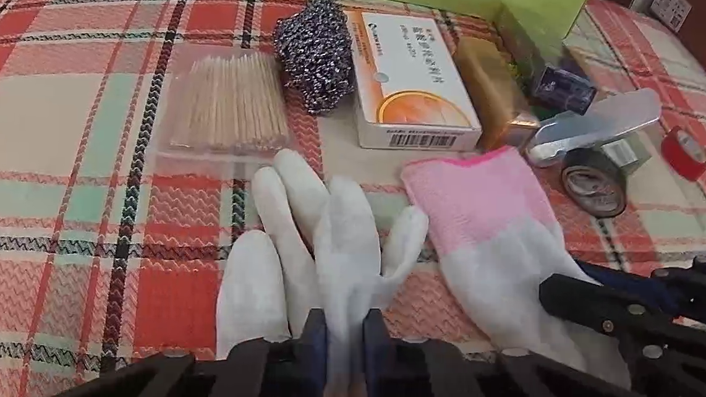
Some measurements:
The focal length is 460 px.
In real life, the one that is shorter in length out of the steel scourer and the orange-and-white medicine box seen at 415,80 is the steel scourer.
The photo shows the toothpick pack, relative to the orange-and-white medicine box seen at 415,80, on the left.
For the orange-and-white medicine box seen at 415,80 to end up where the steel scourer seen at 316,62 is, the camera-frame move is 0.055 m to the left, 0.003 m up and 0.022 m back.
